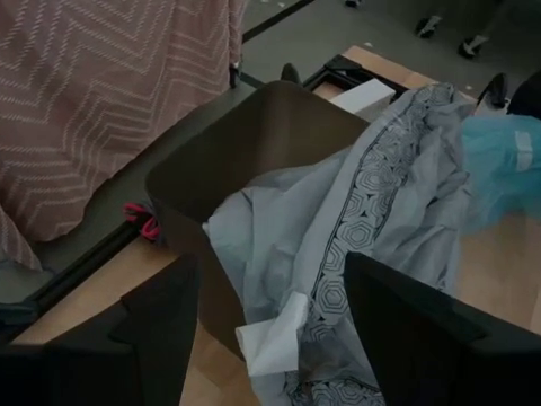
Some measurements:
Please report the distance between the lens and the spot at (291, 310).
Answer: 194 mm
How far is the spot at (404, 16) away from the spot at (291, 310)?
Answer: 3123 mm
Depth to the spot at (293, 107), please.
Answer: 360 mm
